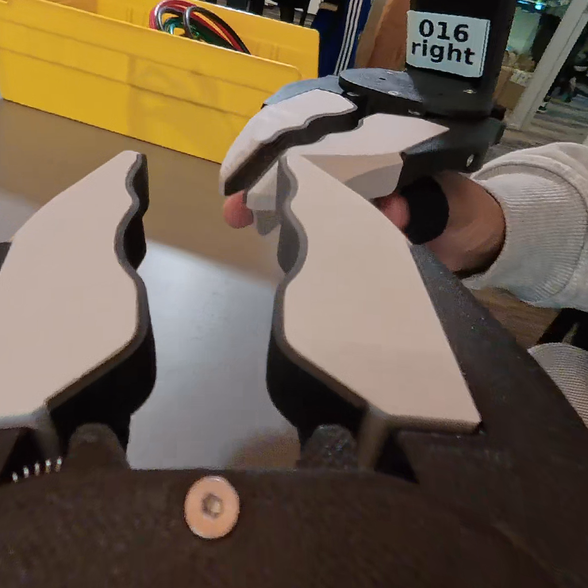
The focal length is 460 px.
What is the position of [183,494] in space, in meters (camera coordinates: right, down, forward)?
(-0.013, 0.021, 0.056)

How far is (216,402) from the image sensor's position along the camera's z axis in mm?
220

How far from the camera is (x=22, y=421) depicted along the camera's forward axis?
0.063m

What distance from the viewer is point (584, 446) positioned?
0.072 m

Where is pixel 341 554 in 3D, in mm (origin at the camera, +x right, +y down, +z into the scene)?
(4, 25, 55)

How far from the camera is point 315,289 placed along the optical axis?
0.086 meters

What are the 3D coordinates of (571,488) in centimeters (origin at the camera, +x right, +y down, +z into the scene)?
(3.1, 2.1, 6.8)

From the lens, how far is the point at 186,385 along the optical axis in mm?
220

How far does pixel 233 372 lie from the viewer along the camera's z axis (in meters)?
0.234

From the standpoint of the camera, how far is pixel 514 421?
7.3 cm

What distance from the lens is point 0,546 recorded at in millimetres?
50

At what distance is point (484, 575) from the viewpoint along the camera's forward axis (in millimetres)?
56
